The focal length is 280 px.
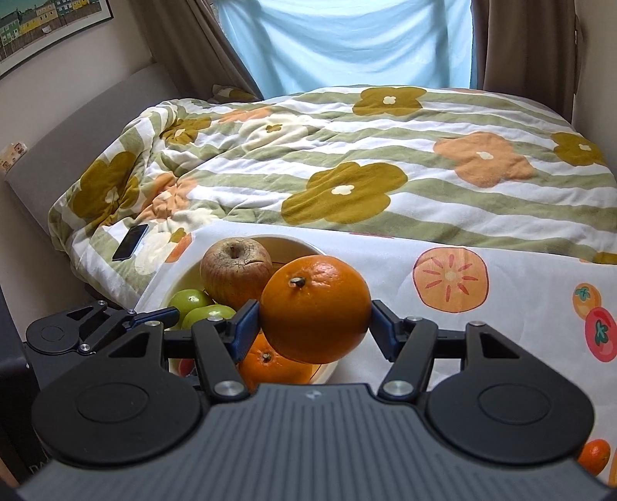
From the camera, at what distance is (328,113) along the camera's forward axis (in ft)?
3.329

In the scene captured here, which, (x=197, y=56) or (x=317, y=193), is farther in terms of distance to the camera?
(x=197, y=56)

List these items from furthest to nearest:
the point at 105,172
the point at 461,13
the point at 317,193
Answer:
1. the point at 461,13
2. the point at 105,172
3. the point at 317,193

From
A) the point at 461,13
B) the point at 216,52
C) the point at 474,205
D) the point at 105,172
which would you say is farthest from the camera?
the point at 216,52

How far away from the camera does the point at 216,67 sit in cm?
139.6

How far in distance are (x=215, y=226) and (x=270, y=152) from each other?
1.810 feet

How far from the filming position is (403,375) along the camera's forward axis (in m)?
0.063

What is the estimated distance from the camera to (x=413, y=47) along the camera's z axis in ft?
3.706

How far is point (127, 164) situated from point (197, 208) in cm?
34.9

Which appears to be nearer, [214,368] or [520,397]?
[520,397]

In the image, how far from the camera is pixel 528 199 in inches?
21.16

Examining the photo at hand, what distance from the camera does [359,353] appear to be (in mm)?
235

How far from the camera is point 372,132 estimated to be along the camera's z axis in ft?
2.814

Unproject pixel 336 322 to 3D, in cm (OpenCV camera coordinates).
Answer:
(1.0, 3.6, 11.7)

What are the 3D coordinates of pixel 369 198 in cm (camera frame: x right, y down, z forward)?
(12.9, -8.6, 63.1)

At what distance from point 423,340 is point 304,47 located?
1579 millimetres

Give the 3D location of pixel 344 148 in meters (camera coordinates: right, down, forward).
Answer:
(0.100, -0.269, 0.840)

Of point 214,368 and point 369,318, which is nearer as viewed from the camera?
point 214,368

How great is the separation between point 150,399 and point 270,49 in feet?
5.473

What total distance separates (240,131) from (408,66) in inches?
35.72

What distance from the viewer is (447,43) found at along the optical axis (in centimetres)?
105.5

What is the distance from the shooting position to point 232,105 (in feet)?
4.157

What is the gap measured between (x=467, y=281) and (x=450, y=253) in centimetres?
4.1
